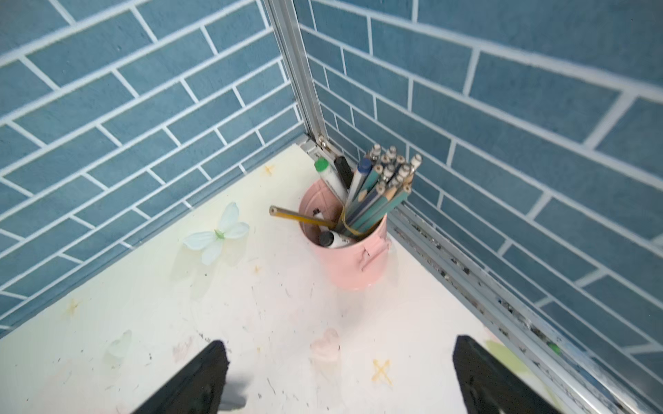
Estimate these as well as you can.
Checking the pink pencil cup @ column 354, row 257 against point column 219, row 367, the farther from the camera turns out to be the pink pencil cup @ column 354, row 257.
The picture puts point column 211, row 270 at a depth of 37.6 cm.
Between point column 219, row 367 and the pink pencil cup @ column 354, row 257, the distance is 16.0 cm.
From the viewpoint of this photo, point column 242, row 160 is 48.6 cm away.
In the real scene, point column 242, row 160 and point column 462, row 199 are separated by 41.3 cm, point to point.
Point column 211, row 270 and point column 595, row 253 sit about 45.4 cm from each other.
